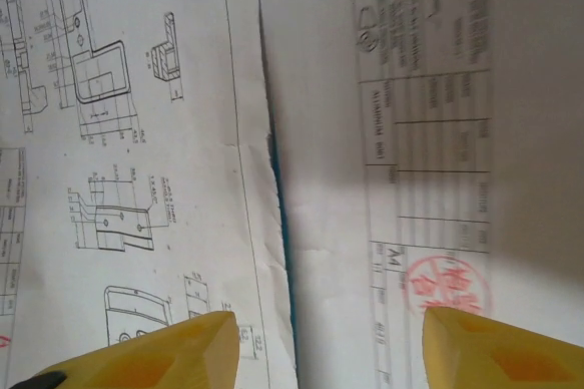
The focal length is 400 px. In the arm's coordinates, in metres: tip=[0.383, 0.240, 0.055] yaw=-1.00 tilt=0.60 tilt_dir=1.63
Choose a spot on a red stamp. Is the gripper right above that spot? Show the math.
Red stamp: pixel (439, 280)
Going straight down, the gripper lands at: (386, 276)
Error right in the image: about 0.016 m
Error up in the image: about 0.003 m
Image right, in the arm's axes = (cos(yaw), sin(yaw)) = (cos(-1.00), sin(-1.00)) = (0.540, -0.841)
Image up, in the arm's axes = (-sin(yaw), cos(yaw)) = (0.841, 0.540)
Move = error right * image right + error up * image up = 0.016 * (0.540, -0.841) + 0.003 * (0.841, 0.540) = (0.011, -0.012) m
New position = tip + move = (0.383, 0.240) + (0.011, -0.012) = (0.394, 0.228) m
Distance to move = sqrt(0.011^2 + (-0.012)^2) = 0.016 m
Lined up (within 0.02 m)? 0.016 < 0.02, so yes
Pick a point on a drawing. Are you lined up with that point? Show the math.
Drawing: pixel (165, 61)
Going straight down, the gripper lands at: (386, 276)
Error right in the image: about -0.086 m
Error up in the image: about 0.071 m
Image right, in the arm's axes = (cos(yaw), sin(yaw)) = (cos(-1.00), sin(-1.00)) = (0.540, -0.841)
Image up, in the arm's axes = (-sin(yaw), cos(yaw)) = (0.841, 0.540)
Move = error right * image right + error up * image up = -0.086 * (0.540, -0.841) + 0.071 * (0.841, 0.540) = (0.013, 0.111) m
New position = tip + move = (0.383, 0.240) + (0.013, 0.111) = (0.396, 0.351) m
Distance to move = sqrt(0.013^2 + 0.111^2) = 0.112 m
Lined up (within 0.02 m)? 0.112 >= 0.02, so no
